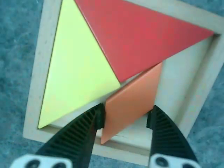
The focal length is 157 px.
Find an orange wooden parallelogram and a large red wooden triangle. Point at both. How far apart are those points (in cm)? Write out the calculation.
Orange wooden parallelogram: pixel (131, 101), depth ~ 11.5 cm
Large red wooden triangle: pixel (140, 39), depth ~ 10.6 cm
Offset across the image ~ 4.3 cm
Depth offset = 11.5 - 10.6 = 0.9 cm
Distance = sqrt(offset across the image**2 + depth offset**2) = sqrt(4.3**2 + 0.9**2) = 4.4 cm
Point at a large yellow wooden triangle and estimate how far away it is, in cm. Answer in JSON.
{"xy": [77, 70], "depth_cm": 11.2}
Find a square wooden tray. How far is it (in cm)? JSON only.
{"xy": [33, 94], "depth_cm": 11.5}
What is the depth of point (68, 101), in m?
0.118
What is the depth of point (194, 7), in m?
0.102
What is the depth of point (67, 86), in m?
0.115
